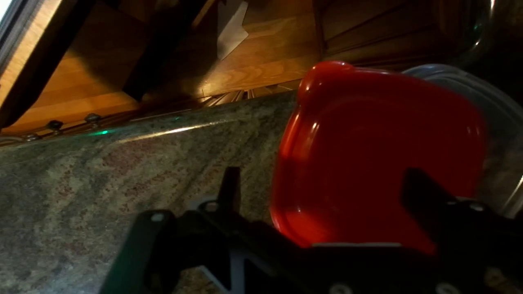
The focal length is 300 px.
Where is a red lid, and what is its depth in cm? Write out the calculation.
Position in the image: (378, 123)
Endpoints: (280, 145), (475, 185)
Size in the image = √((475 − 280)² + (185 − 145)²) = 199 px
True size ≈ 15.7 cm
Distance = focal length × true size / size in the image = 300 × 15.7 / 199 = 23.7 cm
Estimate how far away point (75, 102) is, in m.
1.14
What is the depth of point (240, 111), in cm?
31.6
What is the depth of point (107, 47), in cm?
110.0
